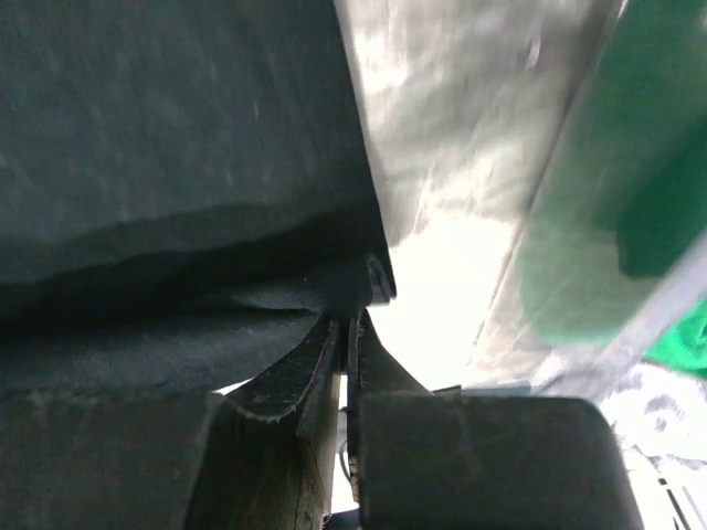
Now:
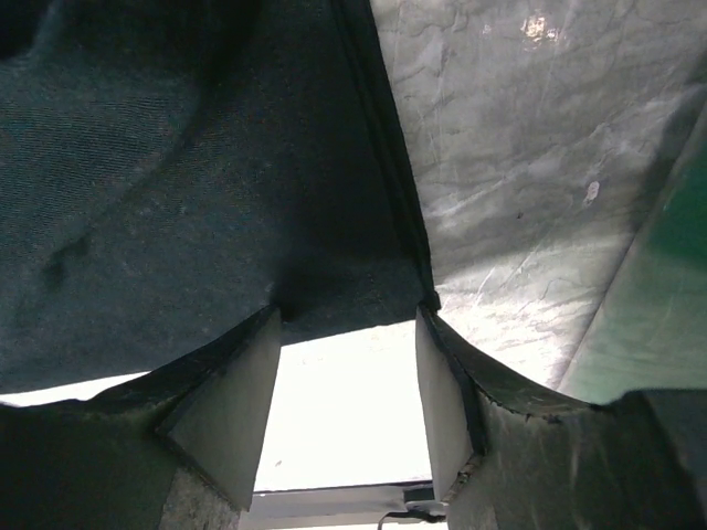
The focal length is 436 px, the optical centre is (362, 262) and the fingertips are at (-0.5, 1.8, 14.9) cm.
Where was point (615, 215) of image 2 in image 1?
[555, 79]
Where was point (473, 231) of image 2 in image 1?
[421, 106]
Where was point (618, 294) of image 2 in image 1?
[556, 168]
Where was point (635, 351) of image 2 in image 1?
[571, 229]
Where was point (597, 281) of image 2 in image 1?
[537, 156]
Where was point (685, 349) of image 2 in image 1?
[615, 219]
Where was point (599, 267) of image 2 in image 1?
[539, 141]
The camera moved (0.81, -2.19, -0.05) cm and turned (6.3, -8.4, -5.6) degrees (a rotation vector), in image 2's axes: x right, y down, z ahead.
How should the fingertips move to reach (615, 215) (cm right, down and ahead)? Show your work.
Match in image 1: (555, 79)
Lens distortion: small
Corrected for the turn = (555, 79) rotated by (-6.3, 8.4, 5.6) degrees = (644, 144)
Disparity in y = 144 - 215 = -71 px
Pixels from centre = 144 - 262 = -118 px
Depth = (focal length * move down - pixels from centre * move ahead) / disparity = (436 * (-2.19) - (-118) * (-0.05)) / (-71) = (-954.84 - 5.9) / (-71) = -960.74 / (-71) = 13.5 cm
Right of the camera = (x - centre x) * depth / focal length = (615 - 362) * 13.5 / 436 = 7.8 cm
Down from the camera = (y - centre y) * depth / focal length = (215 - 262) * 13.5 / 436 = -1.5 cm
Offset = (right, down, depth) - fingertips = (7.8, -1.5, 13.5) - (-0.5, 1.8, 14.9) = (8.3, -3.3, -1.4) cm
Is that point where the fingertips would close? no
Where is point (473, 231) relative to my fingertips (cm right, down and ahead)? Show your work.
Match in image 1: (421, 106)
Lens distortion: small
Corrected for the turn = (421, 106) rotated by (-6.3, 8.4, 5.6) degrees = (498, 164)
Disparity in y = 164 - 231 = -67 px
Pixels from centre = 164 - 262 = -98 px
Depth = (focal length * move down - pixels from centre * move ahead) / disparity = (436 * (-2.19) - (-98) * (-0.05)) / (-67) = (-954.84 - 4.9) / (-67) = -959.74 / (-67) = 14.3 cm
Right of the camera = (x - centre x) * depth / focal length = (473 - 362) * 14.3 / 436 = 3.6 cm
Down from the camera = (y - centre y) * depth / focal length = (231 - 262) * 14.3 / 436 = -1.0 cm
Offset = (right, down, depth) - fingertips = (3.6, -1.0, 14.3) - (-0.5, 1.8, 14.9) = (4.1, -2.8, -0.6) cm
Is that point where the fingertips would close? no
